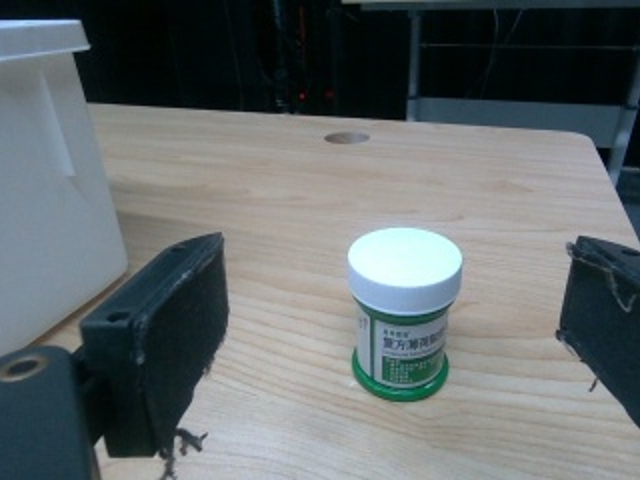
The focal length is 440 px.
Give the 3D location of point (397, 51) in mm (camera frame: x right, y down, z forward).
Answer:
(350, -853, 1936)

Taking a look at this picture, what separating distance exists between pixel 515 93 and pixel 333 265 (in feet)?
6.45

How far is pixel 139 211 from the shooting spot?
33.2cm

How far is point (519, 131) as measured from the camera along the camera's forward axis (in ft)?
1.56

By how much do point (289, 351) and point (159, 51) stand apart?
86.15 inches

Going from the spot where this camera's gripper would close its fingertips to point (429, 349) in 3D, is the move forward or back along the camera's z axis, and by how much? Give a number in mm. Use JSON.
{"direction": "forward", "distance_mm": 43}

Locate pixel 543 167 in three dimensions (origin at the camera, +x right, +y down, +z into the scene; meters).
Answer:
(0.198, -0.065, 0.372)

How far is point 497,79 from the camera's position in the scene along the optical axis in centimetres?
188.0

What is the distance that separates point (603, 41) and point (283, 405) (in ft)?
7.00

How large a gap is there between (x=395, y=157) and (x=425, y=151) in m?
0.04

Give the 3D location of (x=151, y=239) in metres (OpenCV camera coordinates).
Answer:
(-0.110, -0.001, 0.293)

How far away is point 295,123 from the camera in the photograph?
54.2cm

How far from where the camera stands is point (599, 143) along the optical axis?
141.4 cm

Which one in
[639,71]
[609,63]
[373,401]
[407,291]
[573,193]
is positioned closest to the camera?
[407,291]

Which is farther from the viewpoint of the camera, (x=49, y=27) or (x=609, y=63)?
(x=609, y=63)

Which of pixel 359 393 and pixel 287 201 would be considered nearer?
pixel 359 393

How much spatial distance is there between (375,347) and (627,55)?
7.026ft

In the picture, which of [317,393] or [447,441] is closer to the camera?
[447,441]

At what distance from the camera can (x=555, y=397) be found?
0.523ft

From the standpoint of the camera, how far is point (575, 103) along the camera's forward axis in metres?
1.83

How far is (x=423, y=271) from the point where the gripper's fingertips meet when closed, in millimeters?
38

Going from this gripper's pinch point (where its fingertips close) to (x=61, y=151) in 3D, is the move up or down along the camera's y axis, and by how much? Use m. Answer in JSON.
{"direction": "up", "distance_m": 0.045}

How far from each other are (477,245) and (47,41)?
0.772 ft

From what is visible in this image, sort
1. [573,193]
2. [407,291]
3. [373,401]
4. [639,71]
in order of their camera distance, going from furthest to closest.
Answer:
[639,71] > [573,193] > [373,401] > [407,291]

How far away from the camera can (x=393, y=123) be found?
1.720 feet

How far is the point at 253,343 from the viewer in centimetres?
19.8

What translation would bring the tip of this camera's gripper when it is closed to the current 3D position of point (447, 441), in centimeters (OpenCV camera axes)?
(2.7, 6.3, 3.6)
